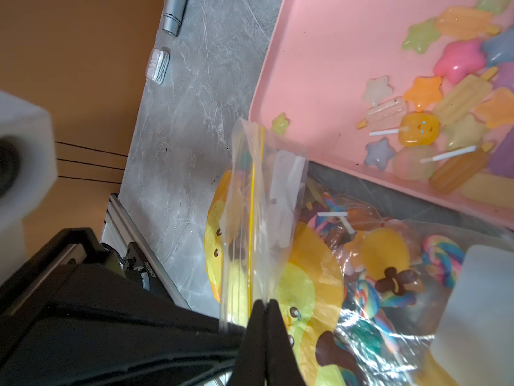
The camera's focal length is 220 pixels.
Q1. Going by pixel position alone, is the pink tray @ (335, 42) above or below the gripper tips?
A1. above

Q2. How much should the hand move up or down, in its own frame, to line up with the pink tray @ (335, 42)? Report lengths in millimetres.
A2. up: 111

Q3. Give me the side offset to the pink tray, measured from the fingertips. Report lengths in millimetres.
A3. right: 61

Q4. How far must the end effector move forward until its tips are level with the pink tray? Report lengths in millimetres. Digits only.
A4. 167

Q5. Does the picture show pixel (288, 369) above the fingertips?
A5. no

